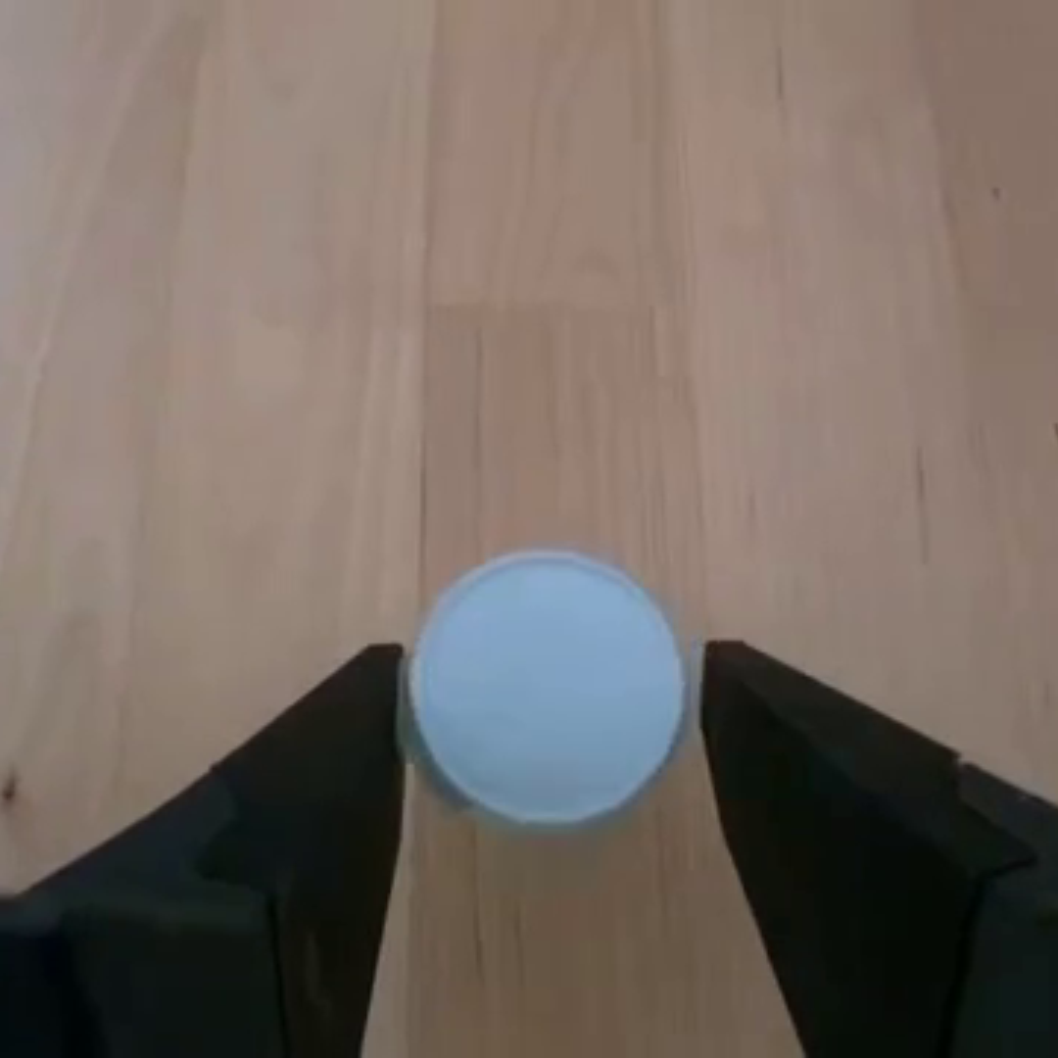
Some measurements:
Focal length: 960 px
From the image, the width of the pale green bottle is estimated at 2.6 cm.
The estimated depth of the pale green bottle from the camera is 9.0 cm.
